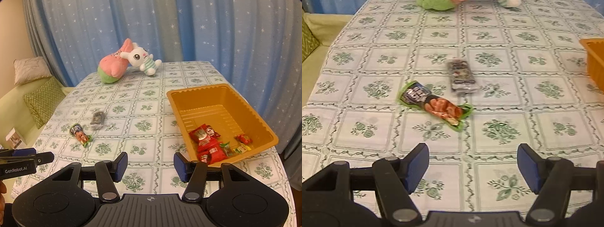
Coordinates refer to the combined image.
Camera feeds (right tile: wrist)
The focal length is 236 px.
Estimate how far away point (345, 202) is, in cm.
6.0
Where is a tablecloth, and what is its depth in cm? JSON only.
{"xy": [512, 43], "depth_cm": 49.4}
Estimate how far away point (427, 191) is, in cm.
25.4
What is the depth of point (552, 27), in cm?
57.0
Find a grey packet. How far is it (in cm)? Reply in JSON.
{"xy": [463, 78], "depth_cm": 37.5}
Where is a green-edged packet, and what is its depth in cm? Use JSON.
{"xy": [436, 106], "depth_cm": 32.6}
